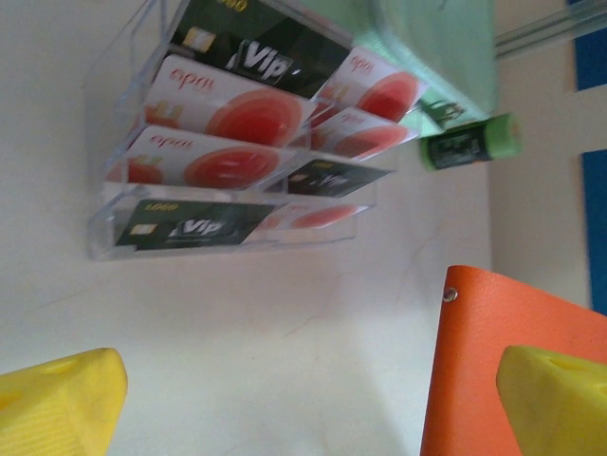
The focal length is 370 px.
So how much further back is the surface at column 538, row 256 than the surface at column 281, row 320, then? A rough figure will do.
0.37m
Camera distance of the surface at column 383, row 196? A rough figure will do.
0.41m
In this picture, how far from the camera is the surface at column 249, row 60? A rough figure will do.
0.17m
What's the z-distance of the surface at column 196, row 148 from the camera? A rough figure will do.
0.18m
